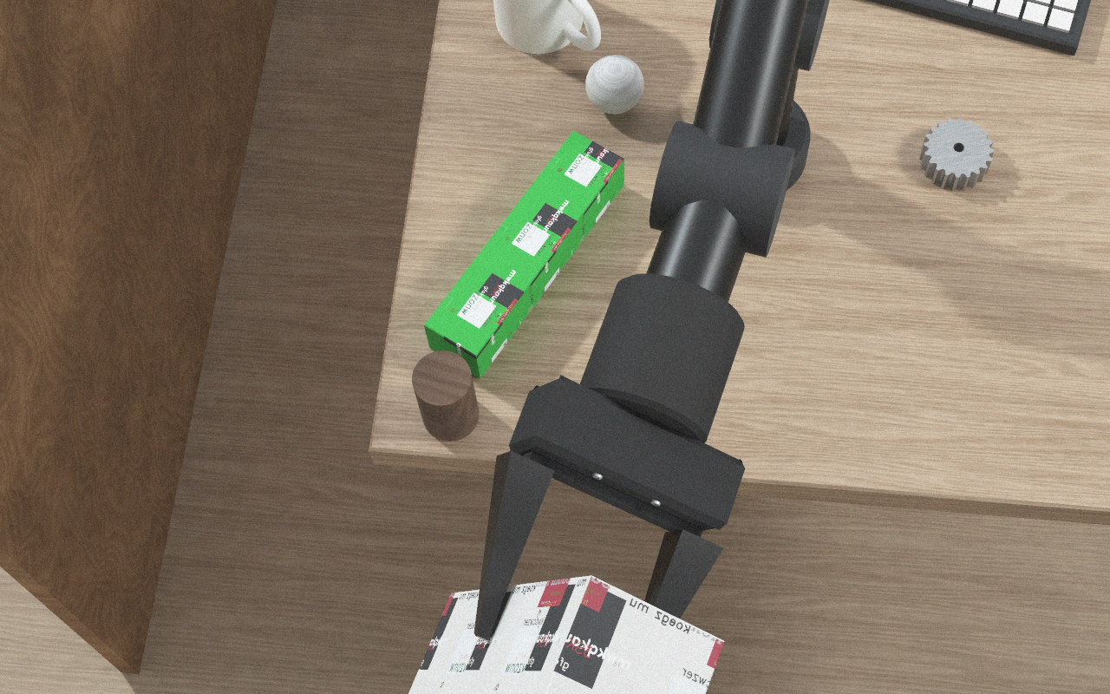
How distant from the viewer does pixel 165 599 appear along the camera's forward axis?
1.869 m

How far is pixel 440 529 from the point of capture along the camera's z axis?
189.1cm

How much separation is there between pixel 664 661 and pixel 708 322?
0.626 feet

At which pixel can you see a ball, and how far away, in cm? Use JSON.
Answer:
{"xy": [614, 84], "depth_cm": 120.9}

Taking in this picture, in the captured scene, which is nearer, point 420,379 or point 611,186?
point 420,379

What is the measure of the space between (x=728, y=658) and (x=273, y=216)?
771mm

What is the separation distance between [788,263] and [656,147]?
0.134m

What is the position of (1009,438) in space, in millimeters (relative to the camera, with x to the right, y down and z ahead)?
(305, 61, 1128)

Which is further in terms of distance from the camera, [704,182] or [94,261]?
[94,261]

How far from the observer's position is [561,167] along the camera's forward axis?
1.183m

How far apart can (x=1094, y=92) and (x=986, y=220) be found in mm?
139

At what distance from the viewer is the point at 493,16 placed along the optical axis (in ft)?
4.217

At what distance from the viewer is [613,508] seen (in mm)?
1893

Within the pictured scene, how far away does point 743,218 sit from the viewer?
884 millimetres

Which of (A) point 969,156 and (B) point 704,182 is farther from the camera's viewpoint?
(A) point 969,156

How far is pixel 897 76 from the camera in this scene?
124.9 cm

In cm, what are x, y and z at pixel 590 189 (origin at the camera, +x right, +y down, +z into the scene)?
(2.5, -11.0, 117.5)

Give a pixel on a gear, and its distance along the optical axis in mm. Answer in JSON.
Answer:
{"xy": [956, 154], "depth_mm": 1197}

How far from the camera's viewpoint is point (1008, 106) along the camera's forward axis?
123.5 centimetres
